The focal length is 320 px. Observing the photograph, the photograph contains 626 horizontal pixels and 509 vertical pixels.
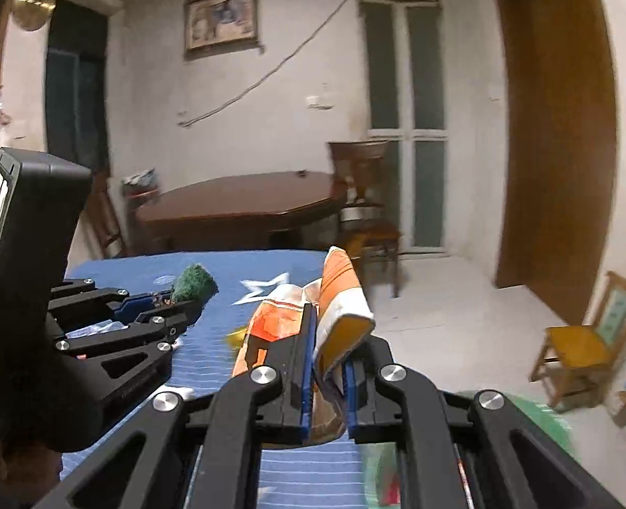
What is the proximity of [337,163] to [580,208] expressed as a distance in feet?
4.92

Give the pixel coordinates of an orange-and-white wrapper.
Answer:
(334, 304)

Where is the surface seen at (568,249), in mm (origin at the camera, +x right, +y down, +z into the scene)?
(1330, -7, 1256)

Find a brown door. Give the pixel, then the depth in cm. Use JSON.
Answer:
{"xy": [558, 113], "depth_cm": 117.2}

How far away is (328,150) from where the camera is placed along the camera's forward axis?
6.635 feet

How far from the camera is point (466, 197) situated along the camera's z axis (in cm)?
214.1

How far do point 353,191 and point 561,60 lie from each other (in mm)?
1574

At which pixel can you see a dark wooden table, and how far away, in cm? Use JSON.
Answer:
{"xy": [244, 209], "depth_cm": 117.2}

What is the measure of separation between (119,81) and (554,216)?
10.211ft

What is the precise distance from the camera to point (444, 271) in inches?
82.47

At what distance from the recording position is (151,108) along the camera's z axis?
199.5 cm

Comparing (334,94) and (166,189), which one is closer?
(334,94)

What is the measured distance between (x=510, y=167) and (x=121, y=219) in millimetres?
2632

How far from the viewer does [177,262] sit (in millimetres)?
728

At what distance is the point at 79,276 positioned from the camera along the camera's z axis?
678 millimetres

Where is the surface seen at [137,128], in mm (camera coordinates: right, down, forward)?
(-1381, -955, 2050)

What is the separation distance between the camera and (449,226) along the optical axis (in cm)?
224.5

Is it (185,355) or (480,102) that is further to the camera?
(480,102)

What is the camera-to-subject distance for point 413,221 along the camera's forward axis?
2314mm

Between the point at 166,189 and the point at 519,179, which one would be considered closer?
the point at 519,179
